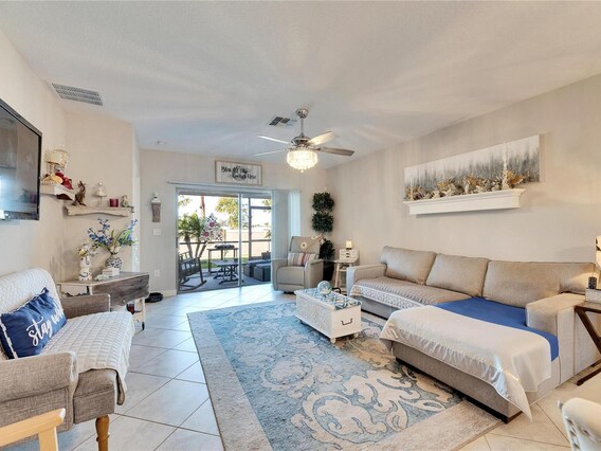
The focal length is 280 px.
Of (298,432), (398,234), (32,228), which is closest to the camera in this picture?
(298,432)

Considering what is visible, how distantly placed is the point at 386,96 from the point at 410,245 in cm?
246

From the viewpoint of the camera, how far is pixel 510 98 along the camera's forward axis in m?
2.98

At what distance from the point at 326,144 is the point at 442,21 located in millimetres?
2900

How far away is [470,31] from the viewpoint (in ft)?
6.22

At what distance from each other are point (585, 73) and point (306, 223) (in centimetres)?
479

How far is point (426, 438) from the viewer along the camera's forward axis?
63.2 inches

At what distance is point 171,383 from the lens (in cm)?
230

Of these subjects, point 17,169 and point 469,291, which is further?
point 469,291

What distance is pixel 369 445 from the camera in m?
1.58

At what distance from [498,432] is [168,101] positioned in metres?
3.98

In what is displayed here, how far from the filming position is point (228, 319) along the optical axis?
3808 mm

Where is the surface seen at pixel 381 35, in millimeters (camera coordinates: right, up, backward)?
(588, 1367, -1963)

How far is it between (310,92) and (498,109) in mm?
2344

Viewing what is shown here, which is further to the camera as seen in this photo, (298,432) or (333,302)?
(333,302)

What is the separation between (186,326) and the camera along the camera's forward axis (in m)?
3.60

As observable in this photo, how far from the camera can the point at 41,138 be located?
2445 mm

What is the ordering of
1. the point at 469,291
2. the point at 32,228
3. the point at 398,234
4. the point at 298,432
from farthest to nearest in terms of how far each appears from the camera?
1. the point at 398,234
2. the point at 469,291
3. the point at 32,228
4. the point at 298,432

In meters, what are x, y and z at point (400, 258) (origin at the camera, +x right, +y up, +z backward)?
(1.54, -0.51, -4.17)

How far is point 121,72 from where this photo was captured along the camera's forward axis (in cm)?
247

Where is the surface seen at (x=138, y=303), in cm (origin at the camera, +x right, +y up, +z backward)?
(-207, -100, -359)

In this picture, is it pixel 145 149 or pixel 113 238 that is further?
pixel 145 149

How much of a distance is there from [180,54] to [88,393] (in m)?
2.35
